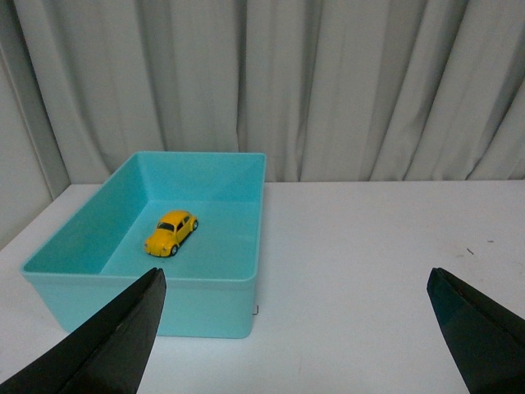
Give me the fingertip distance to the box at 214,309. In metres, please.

0.253

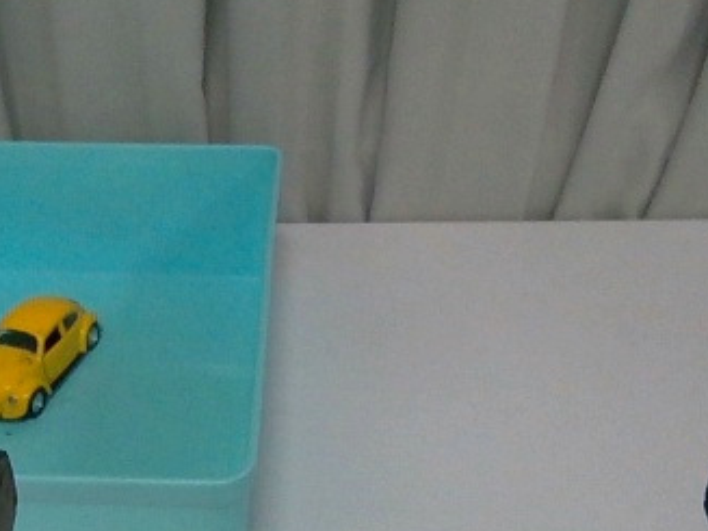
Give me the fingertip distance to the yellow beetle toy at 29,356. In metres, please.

0.393

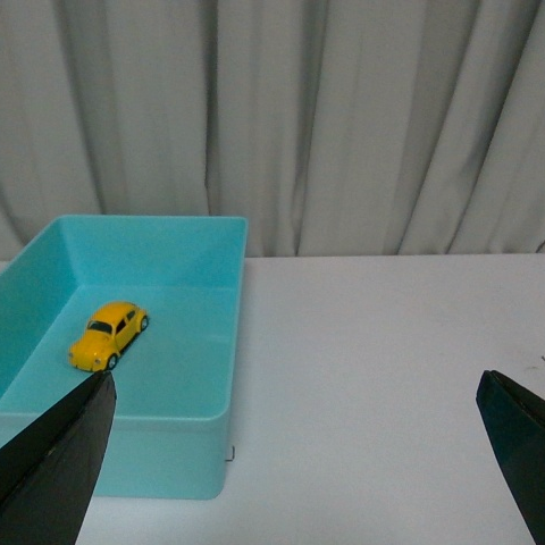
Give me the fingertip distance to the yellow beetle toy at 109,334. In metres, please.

0.382

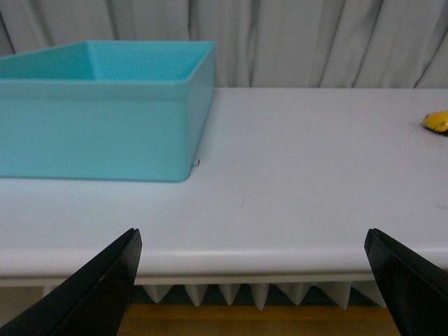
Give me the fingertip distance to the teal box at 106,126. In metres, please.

0.232

